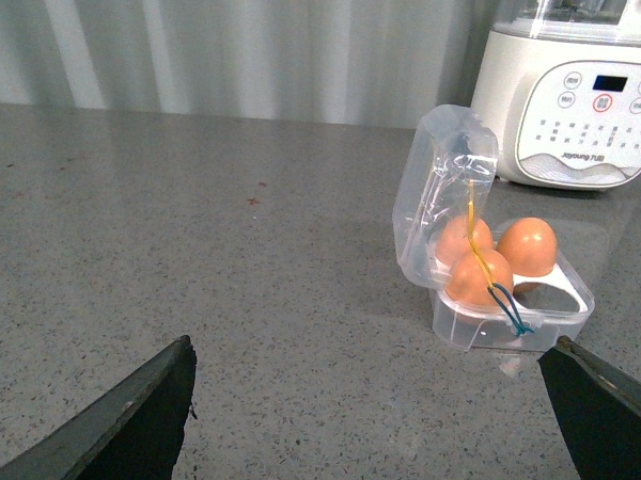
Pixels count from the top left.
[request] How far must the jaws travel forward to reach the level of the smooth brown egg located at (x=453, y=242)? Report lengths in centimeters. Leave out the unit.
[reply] 14.5
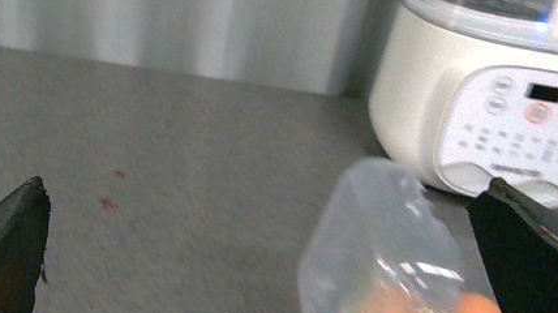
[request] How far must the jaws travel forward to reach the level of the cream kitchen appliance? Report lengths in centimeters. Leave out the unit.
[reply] 31.3
